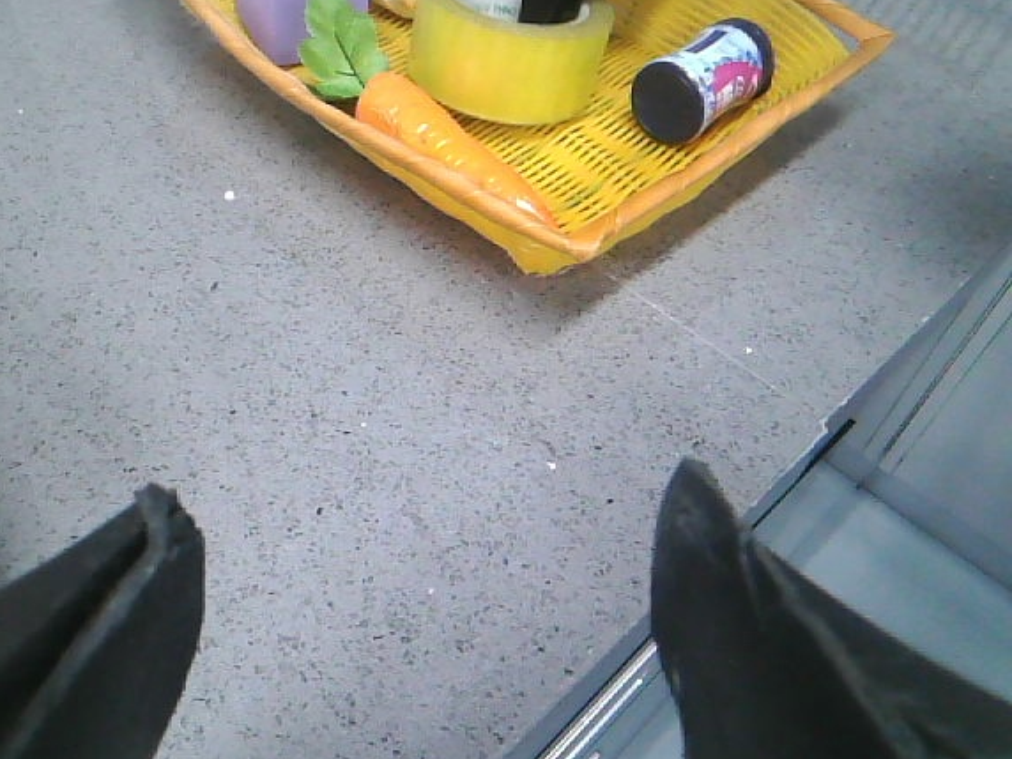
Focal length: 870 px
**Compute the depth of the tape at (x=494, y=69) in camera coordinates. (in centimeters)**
46.5 centimetres

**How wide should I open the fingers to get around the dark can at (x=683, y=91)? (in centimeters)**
4.1 centimetres

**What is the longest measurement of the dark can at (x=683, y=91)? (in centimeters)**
8.6 centimetres

